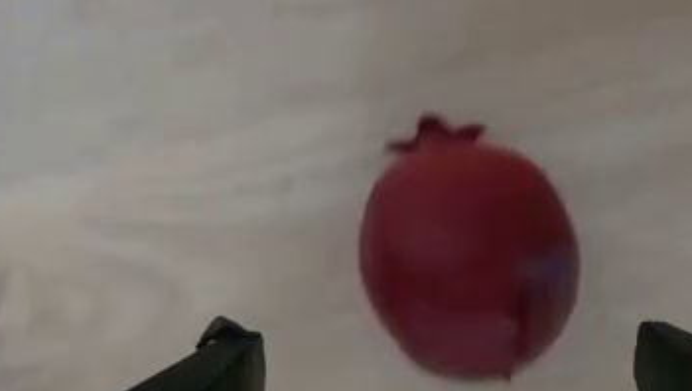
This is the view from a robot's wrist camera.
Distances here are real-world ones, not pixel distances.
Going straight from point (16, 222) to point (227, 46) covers 7 centimetres.
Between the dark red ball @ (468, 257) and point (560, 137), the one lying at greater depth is point (560, 137).
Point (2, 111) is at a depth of 18 centimetres.
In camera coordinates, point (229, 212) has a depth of 17 centimetres.
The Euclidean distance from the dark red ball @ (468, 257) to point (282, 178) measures 6 centimetres.
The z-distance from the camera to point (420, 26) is 16 centimetres.
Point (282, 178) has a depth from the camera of 17 centimetres.
